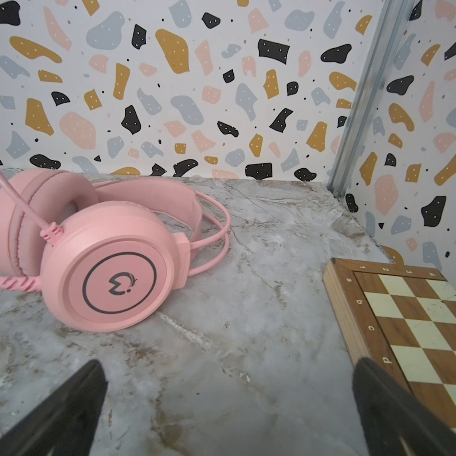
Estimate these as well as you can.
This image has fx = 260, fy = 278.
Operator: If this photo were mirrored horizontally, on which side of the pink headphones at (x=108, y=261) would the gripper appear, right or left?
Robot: Left
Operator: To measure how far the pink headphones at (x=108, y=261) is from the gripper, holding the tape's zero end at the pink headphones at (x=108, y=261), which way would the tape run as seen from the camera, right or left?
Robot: Right
